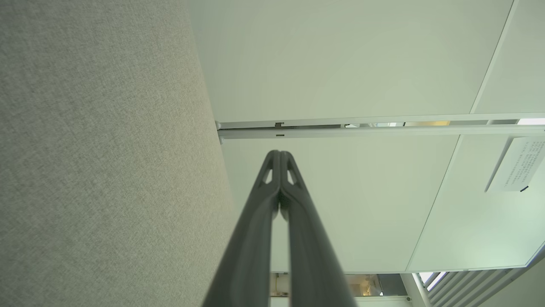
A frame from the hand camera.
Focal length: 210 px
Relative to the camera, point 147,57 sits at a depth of 0.230 m.
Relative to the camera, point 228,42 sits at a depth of 0.708 m.
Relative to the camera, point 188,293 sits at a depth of 0.313 m.
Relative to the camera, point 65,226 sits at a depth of 0.144 m.
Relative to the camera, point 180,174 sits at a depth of 0.294 m.
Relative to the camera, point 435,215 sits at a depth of 1.013 m.
